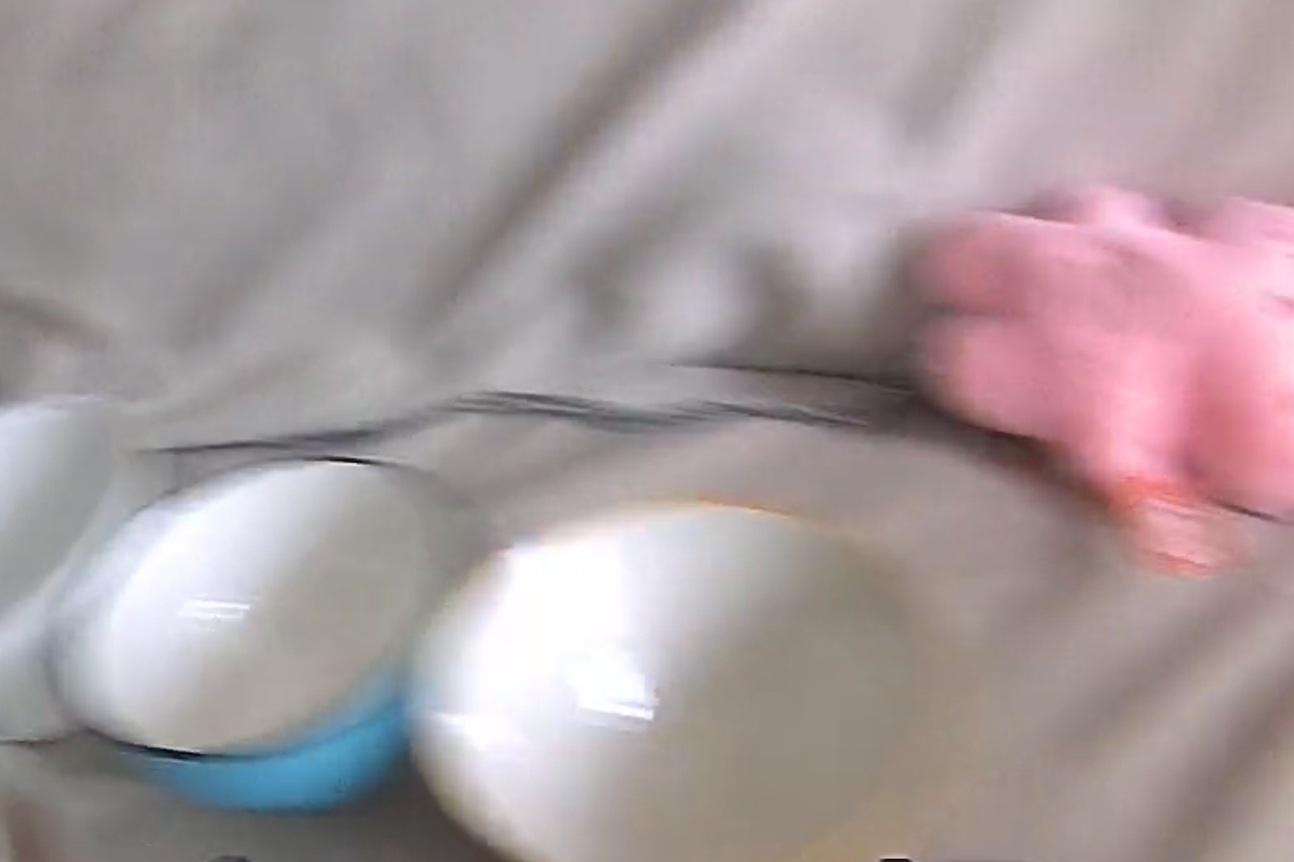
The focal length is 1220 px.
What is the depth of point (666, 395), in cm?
57.4
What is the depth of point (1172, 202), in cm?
50.7
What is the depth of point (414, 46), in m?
0.51
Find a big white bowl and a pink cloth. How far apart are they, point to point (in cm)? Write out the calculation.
Big white bowl: pixel (681, 707), depth ≈ 43.3 cm
Pink cloth: pixel (1244, 359), depth ≈ 44.7 cm
Difference in the image plane ≈ 27.9 cm
Depth difference = 44.7 − 43.3 = 1.4 cm
Straight-line distance = √(difference in the image plane² + depth difference²) = √(27.9² + 1.4²) = 27.9 cm
